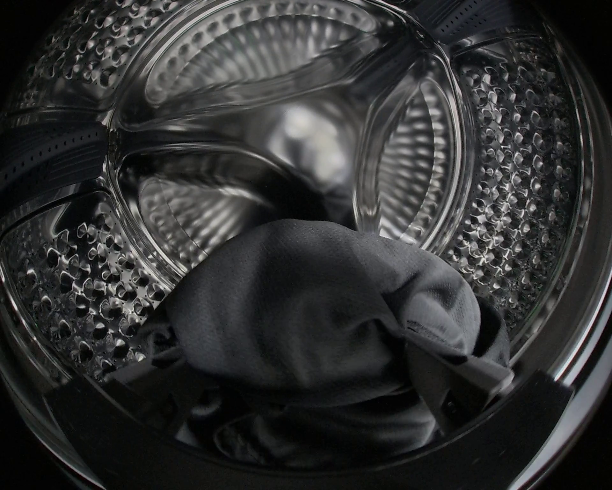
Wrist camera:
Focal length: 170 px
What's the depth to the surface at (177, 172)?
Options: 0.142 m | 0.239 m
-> 0.142 m
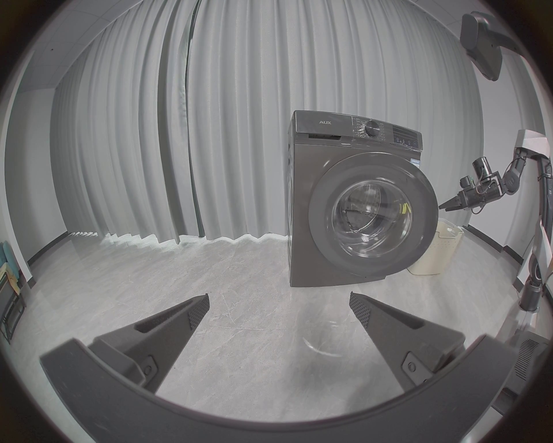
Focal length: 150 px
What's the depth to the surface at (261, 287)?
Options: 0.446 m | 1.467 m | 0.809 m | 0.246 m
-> 0.809 m
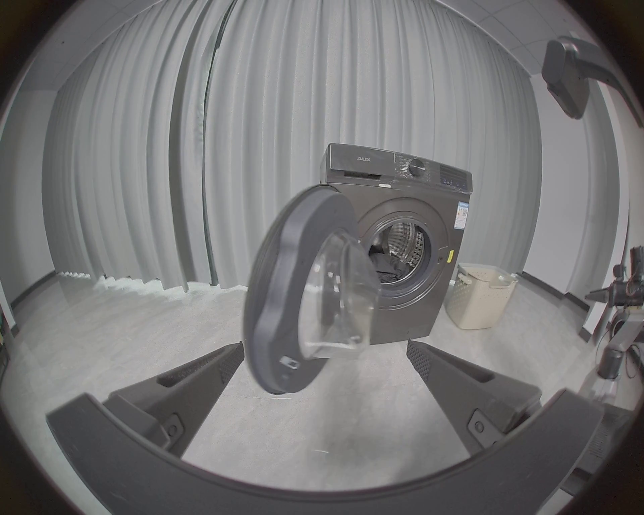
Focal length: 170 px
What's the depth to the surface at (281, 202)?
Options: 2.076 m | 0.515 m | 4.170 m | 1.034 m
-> 1.034 m
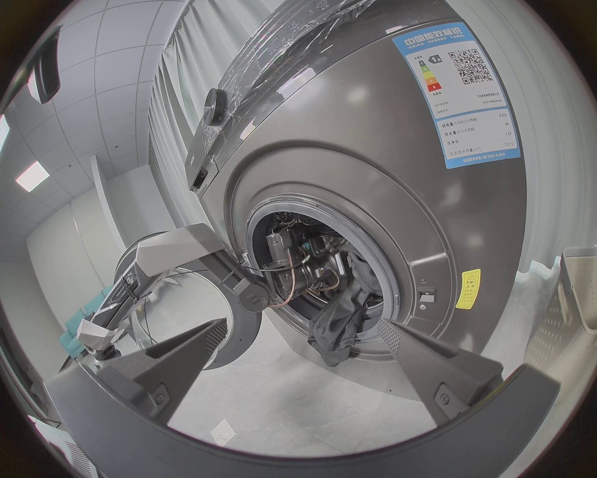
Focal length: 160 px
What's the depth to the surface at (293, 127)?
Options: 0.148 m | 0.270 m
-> 0.148 m
